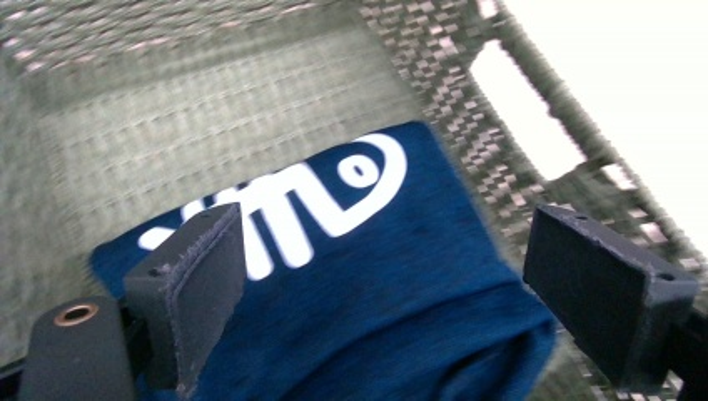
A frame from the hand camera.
* **the dark blue cloth at x=351, y=276 distance from viewpoint (cm):** 22.5
* **pixel x=677, y=144 depth (from camera) (cm):** 31.2
* **pixel x=323, y=54 depth from viewpoint (cm):** 29.4
* **viewer distance to pixel x=169, y=112 (cm):** 26.1
